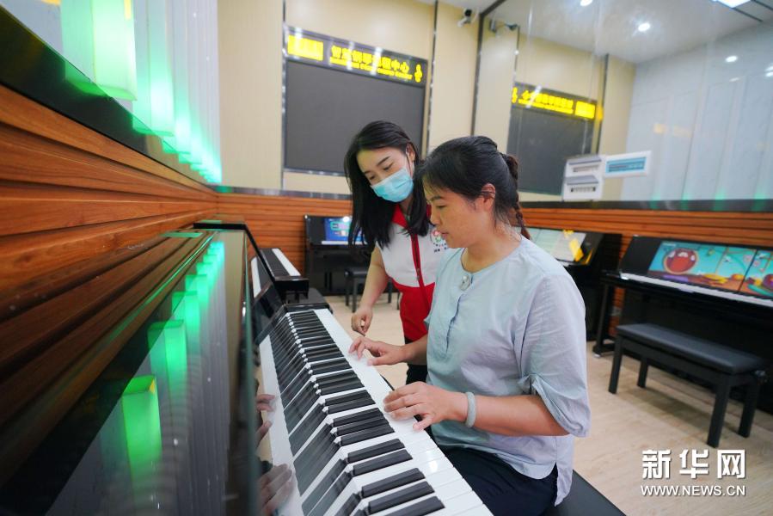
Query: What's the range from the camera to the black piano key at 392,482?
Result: 64.8 cm
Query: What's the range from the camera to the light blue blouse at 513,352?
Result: 88.0 cm
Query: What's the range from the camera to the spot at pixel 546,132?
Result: 448.8 cm
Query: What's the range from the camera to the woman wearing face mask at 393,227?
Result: 140.5 cm
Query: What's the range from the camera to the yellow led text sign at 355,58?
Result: 390.3 cm
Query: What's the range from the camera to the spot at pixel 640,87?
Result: 442.5 cm
